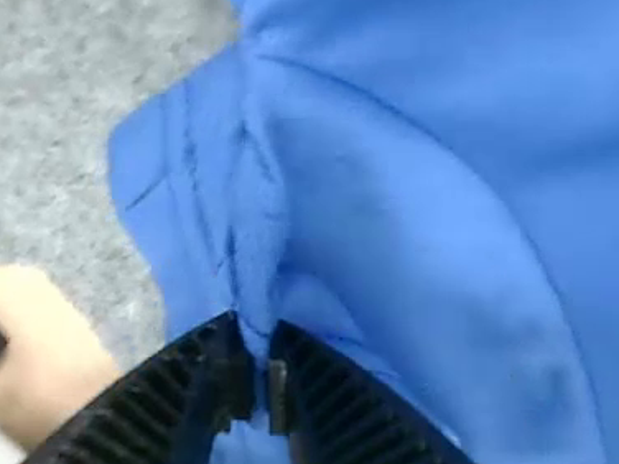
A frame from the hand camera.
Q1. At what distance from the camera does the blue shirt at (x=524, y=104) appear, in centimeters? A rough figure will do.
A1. The camera is separated from the blue shirt at (x=524, y=104) by 13 cm.

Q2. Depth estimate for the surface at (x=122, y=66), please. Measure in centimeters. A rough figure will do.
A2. Relative to the camera, the surface at (x=122, y=66) sits at a depth of 14 cm.

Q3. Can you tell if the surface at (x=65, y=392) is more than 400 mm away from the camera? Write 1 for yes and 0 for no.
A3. 0

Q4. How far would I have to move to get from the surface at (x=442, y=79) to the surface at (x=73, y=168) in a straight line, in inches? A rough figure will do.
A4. The real-world distance between the surface at (x=442, y=79) and the surface at (x=73, y=168) is approximately 3 in.

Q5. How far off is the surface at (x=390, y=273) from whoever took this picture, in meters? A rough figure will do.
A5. The camera sees the surface at (x=390, y=273) at a depth of 0.14 m.

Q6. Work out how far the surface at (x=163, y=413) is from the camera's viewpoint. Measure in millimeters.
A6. Seen from the camera, the surface at (x=163, y=413) lies at a depth of 107 mm.

